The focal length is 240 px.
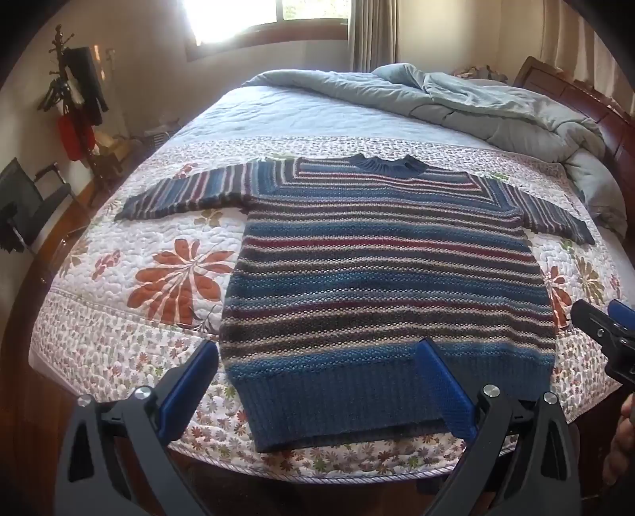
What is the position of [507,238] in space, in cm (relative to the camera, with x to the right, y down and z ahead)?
(34.9, -5.7, 34.6)

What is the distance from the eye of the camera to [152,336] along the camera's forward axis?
0.267m

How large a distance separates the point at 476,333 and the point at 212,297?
0.352 m

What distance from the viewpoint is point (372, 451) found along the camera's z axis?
7.70 inches

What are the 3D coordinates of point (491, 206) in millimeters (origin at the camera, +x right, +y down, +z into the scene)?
(366, -132, 405)

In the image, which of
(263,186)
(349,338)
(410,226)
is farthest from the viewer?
(263,186)

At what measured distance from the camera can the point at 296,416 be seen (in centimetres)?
21.3

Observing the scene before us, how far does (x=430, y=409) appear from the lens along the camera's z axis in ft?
0.696

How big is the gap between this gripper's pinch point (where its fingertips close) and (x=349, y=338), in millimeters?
150

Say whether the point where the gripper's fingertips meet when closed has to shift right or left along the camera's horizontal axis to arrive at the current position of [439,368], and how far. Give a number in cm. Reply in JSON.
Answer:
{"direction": "right", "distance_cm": 5.1}

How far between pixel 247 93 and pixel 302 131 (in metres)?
0.711

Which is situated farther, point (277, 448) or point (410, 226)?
point (410, 226)

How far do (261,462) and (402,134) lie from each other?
2.904 ft

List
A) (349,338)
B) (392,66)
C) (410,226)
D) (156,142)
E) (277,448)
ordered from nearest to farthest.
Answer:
(277,448)
(349,338)
(410,226)
(392,66)
(156,142)

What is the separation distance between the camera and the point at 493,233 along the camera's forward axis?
0.356 metres

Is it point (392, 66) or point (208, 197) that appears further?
point (392, 66)

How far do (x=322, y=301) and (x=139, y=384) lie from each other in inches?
10.38

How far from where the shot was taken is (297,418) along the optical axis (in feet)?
0.693

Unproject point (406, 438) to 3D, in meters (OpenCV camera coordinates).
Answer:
(0.095, 0.179, 0.201)

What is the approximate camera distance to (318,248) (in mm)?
346

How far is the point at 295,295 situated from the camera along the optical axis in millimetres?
299

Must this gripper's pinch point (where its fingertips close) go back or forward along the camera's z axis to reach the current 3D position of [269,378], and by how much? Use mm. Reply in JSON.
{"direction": "forward", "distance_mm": 107}

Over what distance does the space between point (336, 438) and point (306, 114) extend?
101.9 cm

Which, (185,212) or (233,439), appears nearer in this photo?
(233,439)

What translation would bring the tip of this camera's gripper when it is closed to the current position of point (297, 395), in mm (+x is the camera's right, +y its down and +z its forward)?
(-20, 94, 96)

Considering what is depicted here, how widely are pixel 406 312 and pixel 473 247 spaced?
0.179 m

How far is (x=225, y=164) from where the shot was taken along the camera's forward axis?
54.3 cm
